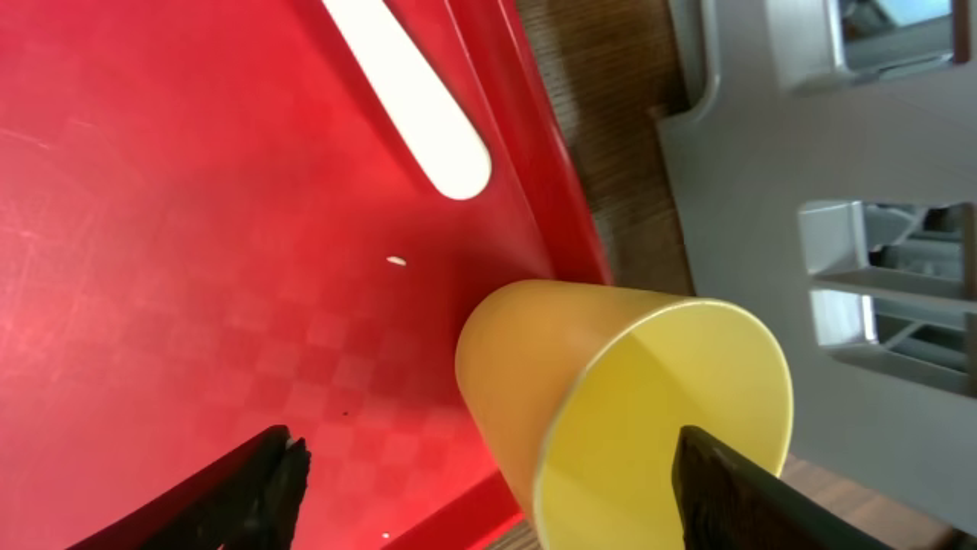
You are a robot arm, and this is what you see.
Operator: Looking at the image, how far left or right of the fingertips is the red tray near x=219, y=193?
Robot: left 8.0 cm
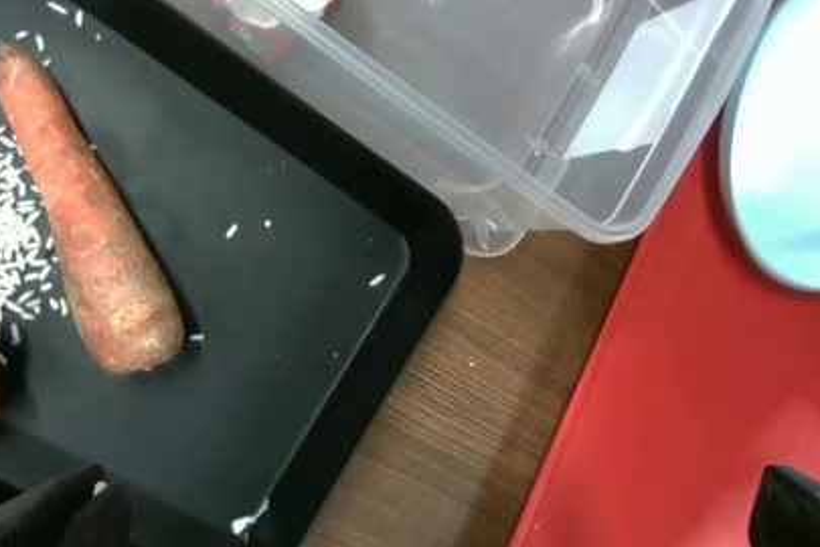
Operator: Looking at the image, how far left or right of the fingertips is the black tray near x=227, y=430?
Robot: left 8.6 cm
